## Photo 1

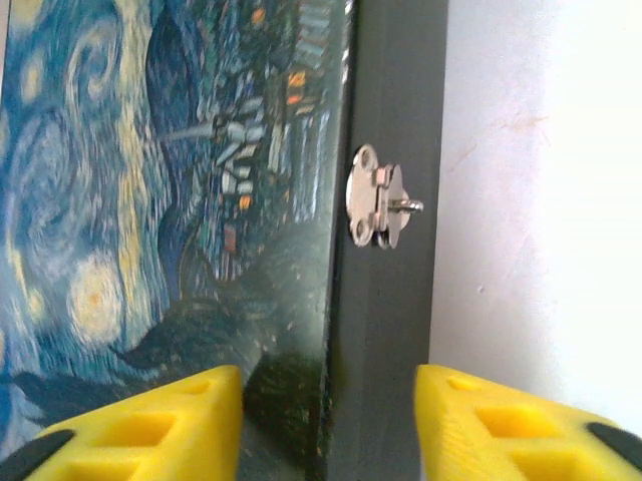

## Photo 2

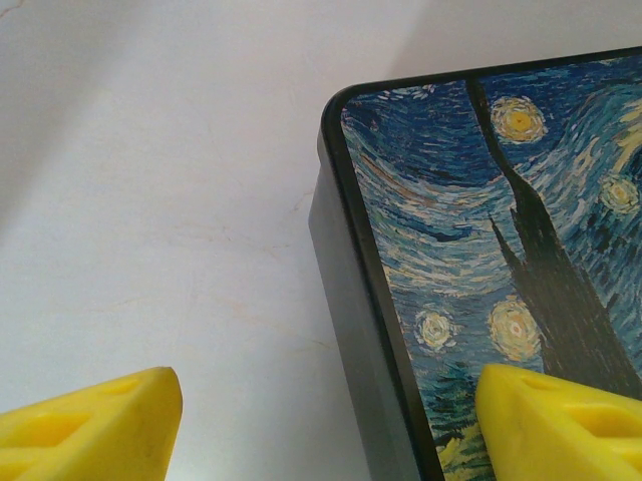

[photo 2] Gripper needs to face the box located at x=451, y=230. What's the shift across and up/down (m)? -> Move 0.033 m to the right and 0.027 m up to align with the box located at x=451, y=230.
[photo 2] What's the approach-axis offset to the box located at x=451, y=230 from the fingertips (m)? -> 0.028 m forward.
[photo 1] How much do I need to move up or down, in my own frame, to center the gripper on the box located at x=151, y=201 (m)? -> Target offset 0.033 m up.
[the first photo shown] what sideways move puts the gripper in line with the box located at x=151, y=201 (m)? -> Should be 0.050 m to the left.
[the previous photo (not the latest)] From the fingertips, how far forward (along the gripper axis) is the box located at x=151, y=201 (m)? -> About 0.035 m.
